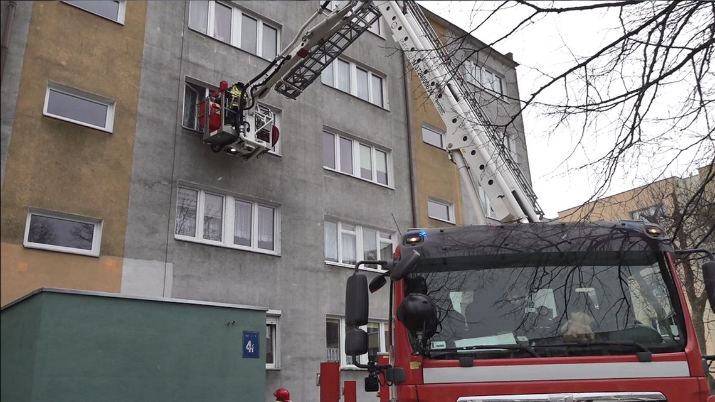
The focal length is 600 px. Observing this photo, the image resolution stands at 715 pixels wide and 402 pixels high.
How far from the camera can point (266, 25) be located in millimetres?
15922

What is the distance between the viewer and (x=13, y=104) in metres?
10.5

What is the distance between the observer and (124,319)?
7879mm

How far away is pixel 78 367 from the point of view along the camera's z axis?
7.33 metres

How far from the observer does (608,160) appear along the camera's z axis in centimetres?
567

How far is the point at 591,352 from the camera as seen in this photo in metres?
4.56

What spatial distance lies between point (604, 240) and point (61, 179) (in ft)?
30.5

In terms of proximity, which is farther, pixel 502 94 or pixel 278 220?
pixel 278 220

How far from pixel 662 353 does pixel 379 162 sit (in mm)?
13286

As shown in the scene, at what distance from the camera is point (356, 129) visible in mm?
17016

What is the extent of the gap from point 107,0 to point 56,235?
522 centimetres

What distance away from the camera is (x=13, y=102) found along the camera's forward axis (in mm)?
10531

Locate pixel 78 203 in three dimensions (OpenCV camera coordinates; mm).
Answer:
(-5037, 51, 10797)

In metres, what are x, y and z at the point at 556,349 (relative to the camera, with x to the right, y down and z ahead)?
(1.52, 1.14, 4.57)

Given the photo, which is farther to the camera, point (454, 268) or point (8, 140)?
point (8, 140)

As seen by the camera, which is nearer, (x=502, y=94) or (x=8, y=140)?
(x=502, y=94)

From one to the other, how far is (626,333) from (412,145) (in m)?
14.0

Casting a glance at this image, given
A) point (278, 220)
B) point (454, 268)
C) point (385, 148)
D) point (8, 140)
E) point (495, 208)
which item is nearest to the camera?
point (454, 268)

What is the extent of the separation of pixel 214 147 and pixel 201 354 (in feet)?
18.8

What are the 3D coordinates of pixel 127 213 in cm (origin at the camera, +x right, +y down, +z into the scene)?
(-439, 25, 1142)

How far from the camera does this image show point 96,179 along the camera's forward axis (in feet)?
36.6

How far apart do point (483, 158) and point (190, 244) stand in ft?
22.2

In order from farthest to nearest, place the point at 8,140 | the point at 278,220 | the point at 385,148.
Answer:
the point at 385,148
the point at 278,220
the point at 8,140
